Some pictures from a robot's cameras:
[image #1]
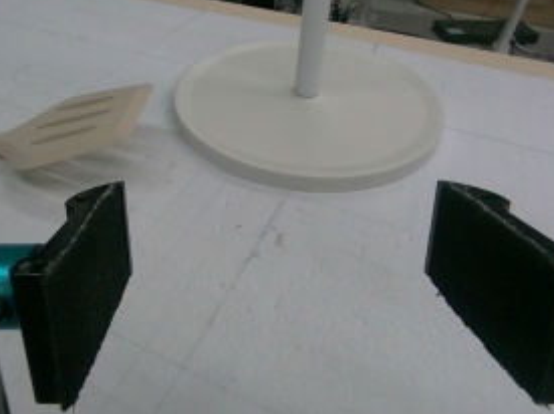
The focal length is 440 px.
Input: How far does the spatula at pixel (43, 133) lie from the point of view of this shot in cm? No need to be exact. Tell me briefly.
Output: Somewhere near 27 centimetres.
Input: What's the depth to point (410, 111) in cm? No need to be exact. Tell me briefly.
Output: Roughly 34 centimetres.
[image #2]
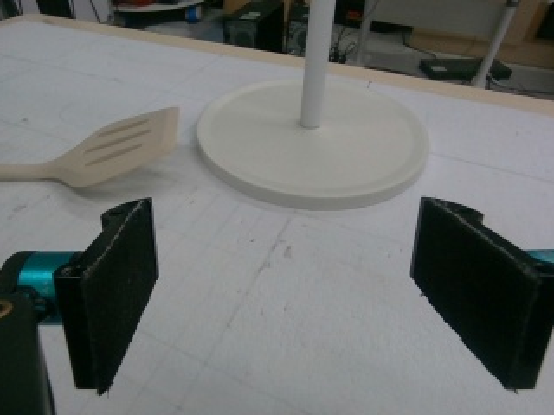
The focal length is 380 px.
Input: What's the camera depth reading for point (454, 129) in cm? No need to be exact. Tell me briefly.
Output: 38 centimetres, roughly.
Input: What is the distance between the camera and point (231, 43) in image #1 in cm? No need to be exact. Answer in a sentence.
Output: It's 43 centimetres away.
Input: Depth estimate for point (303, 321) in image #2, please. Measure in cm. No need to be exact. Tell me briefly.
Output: 21 centimetres or so.
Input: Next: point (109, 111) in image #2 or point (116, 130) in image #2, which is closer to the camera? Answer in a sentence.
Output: The closer one is point (116, 130) in image #2.
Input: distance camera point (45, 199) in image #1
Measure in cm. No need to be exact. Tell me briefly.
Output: 25 centimetres or so.
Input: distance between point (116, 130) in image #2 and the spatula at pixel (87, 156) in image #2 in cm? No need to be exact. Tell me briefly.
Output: approx 3 centimetres
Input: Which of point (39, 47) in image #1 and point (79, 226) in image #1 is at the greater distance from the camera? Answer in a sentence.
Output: Point (39, 47) in image #1 sits farther back.
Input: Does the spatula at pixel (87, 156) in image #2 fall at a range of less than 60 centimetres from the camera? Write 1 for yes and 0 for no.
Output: 1
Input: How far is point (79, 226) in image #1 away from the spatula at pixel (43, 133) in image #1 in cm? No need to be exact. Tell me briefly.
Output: roughly 23 centimetres
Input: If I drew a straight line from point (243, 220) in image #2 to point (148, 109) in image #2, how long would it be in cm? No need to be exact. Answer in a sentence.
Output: It comes to 19 centimetres.
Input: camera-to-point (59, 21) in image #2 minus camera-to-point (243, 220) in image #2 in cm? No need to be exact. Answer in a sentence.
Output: It's 35 centimetres farther away.
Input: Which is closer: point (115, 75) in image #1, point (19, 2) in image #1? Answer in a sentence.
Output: I'd say point (115, 75) in image #1.
